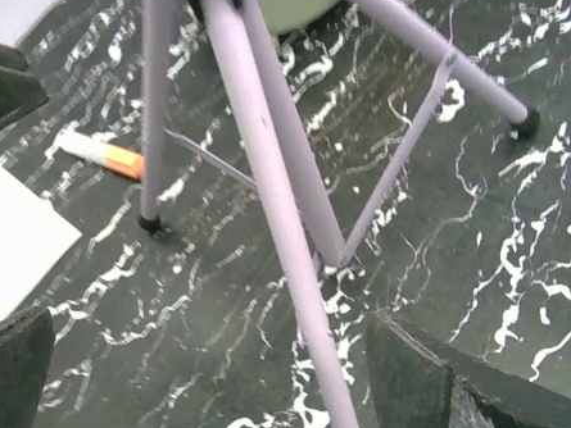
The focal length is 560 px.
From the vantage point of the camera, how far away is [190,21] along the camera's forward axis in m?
0.64

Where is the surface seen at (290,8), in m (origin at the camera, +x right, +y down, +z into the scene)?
(0.003, -0.188, 0.527)

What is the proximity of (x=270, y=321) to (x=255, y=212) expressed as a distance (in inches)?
3.99

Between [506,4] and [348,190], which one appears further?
[506,4]

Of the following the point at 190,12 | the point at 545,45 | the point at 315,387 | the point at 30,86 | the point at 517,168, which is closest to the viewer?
the point at 30,86

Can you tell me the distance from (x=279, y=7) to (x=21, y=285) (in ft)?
1.15

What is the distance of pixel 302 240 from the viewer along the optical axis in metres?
0.23

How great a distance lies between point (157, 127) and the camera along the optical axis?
0.34 m

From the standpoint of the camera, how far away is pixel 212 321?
430 mm

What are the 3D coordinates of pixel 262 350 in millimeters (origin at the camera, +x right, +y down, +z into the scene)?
(-18, 101, 406)

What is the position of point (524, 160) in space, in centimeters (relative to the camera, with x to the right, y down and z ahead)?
(17.6, -3.9, 43.4)

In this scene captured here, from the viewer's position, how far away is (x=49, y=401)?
0.43 meters

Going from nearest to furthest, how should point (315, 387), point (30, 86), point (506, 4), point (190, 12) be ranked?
point (30, 86)
point (315, 387)
point (506, 4)
point (190, 12)

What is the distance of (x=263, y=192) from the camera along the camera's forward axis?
221 mm

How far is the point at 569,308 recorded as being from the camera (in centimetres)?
36.8

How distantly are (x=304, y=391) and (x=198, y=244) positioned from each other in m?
0.16

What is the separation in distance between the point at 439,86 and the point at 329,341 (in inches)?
6.88

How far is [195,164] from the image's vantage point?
52.2cm

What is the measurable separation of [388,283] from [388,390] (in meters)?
0.29

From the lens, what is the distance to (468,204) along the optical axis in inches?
16.81

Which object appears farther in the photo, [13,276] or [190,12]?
[190,12]

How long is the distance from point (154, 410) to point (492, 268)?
0.865 ft

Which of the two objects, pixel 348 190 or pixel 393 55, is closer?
pixel 348 190
